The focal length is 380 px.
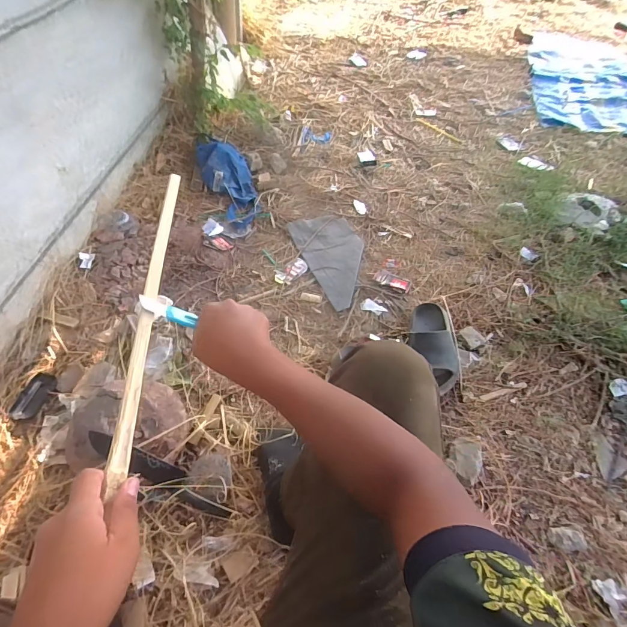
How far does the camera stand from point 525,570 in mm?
236

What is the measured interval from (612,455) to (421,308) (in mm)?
510

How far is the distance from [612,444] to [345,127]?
144.4 centimetres

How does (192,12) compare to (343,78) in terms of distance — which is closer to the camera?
(192,12)

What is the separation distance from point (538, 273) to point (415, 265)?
33.7 cm

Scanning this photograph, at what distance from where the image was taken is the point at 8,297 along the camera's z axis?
2.874ft

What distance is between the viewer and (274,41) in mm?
2010

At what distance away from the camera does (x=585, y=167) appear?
1.391 metres

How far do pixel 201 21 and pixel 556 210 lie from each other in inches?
52.30

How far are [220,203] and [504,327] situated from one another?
38.15 inches

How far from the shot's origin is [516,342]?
3.113ft

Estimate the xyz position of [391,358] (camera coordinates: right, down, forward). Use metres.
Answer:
(0.090, 0.052, 0.436)

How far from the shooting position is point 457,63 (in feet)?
6.267

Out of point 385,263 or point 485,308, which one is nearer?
point 485,308

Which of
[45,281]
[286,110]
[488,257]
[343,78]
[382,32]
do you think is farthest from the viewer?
[382,32]

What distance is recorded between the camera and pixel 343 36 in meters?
2.147

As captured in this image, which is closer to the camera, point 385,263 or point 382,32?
point 385,263

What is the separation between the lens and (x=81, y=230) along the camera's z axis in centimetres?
108.6

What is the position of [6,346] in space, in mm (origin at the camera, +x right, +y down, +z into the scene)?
(-716, 76, 879)

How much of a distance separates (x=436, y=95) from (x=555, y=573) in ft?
6.048

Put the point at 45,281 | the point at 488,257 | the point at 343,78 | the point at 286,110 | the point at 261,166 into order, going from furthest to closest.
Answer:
the point at 343,78
the point at 286,110
the point at 261,166
the point at 488,257
the point at 45,281

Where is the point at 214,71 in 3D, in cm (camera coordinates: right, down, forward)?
(-35.9, -88.0, 136.7)

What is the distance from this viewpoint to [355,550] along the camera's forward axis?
1.238 feet
